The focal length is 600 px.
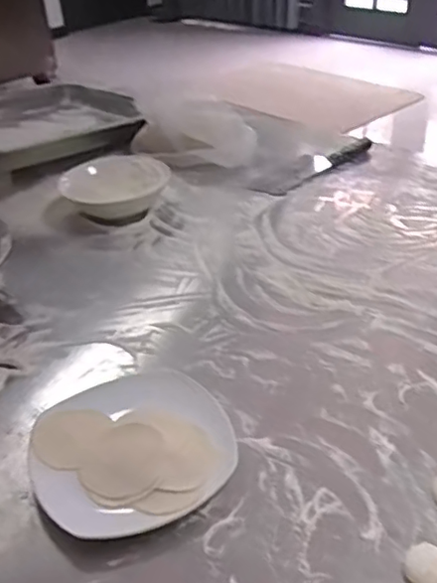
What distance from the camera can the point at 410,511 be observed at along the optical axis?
1.624 feet

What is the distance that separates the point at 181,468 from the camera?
53.5 cm

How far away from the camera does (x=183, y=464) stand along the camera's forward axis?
538 millimetres

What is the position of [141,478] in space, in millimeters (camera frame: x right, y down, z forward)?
(-68, 165, 530)

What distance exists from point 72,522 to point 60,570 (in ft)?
0.126

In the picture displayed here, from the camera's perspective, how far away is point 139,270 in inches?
33.27

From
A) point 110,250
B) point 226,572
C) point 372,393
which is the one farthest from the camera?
point 110,250

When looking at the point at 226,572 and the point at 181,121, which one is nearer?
the point at 226,572

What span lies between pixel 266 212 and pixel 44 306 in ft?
1.195

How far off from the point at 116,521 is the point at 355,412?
0.824ft

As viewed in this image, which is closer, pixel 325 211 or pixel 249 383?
pixel 249 383

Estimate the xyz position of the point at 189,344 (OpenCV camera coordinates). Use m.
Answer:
(-0.033, 0.060, 0.690)

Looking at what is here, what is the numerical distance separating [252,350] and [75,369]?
0.197 m

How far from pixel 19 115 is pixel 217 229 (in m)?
0.735

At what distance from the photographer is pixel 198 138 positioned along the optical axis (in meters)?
1.121

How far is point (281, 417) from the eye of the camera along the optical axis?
597 mm

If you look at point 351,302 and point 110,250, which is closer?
point 351,302

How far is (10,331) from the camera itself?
734 millimetres

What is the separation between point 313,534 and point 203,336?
0.274 meters

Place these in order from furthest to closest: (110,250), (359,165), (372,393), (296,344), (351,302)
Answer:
1. (359,165)
2. (110,250)
3. (351,302)
4. (296,344)
5. (372,393)

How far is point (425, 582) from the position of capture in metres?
0.440

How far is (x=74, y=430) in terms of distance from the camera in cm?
57.3

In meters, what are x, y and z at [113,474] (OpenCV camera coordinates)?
(-0.094, 0.165, 0.543)
